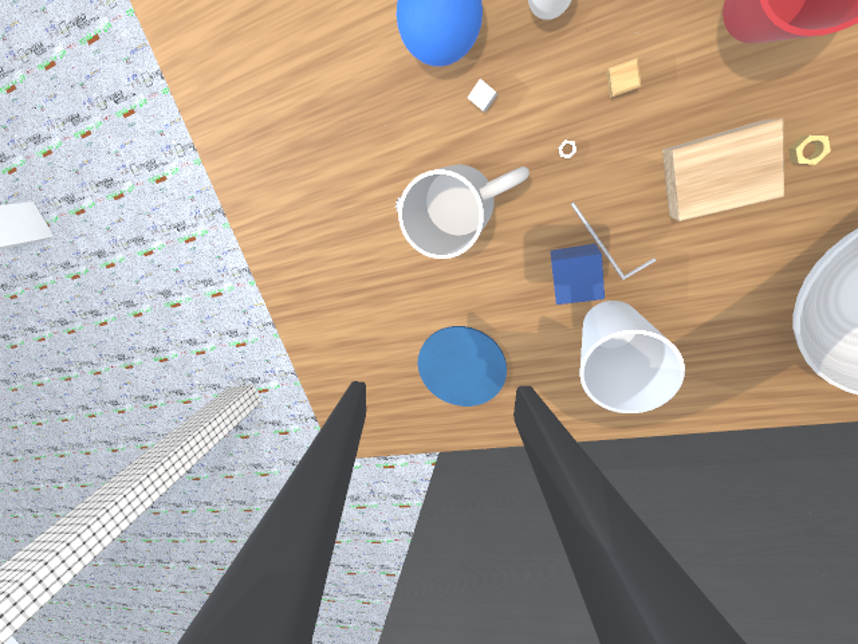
Query: how far away is the cup at (x=628, y=360) from the camera in this shot
I need it in centimetres.
Result: 37.5 cm.
Query: please estimate depth for the block at (x=578, y=274)
I need it in centimetres.
Result: 34.4 cm.
Query: How far must the jaws travel forward to reach the level of the nut at (x=571, y=153)? I need it in centimetres.
Result: 22.4 cm.
Query: what sideways move puts the gripper in line with the mug at (x=451, y=208)? I need it in centimetres.
Result: Right 2.0 cm.
Query: In the image from the wrist camera, what shift lines the gripper up on the block at (x=483, y=95)? I need it in centimetres.
Result: Right 4.3 cm and up 14.7 cm.
Query: the 3d offset from hand to the hex key at (x=605, y=250) in hand frame
I need it in centimetres.
Result: Right 15.8 cm, up 2.3 cm and forward 22.4 cm.
